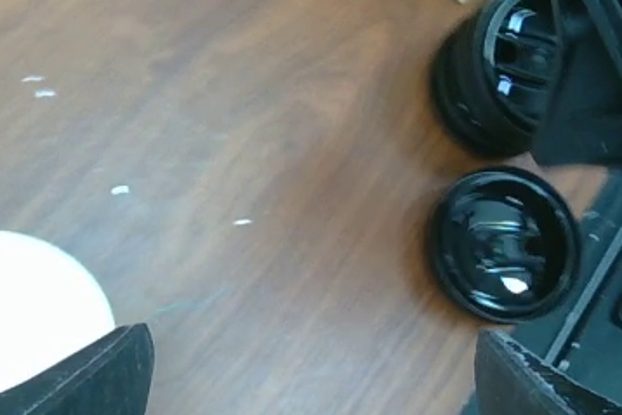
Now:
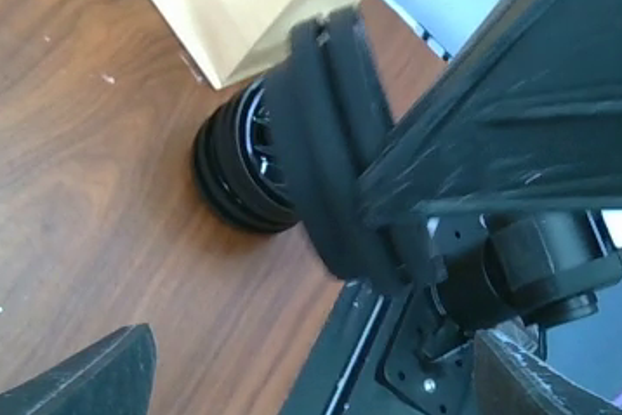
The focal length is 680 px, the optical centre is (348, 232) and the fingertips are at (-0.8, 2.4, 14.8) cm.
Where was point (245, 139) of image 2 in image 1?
[486, 57]
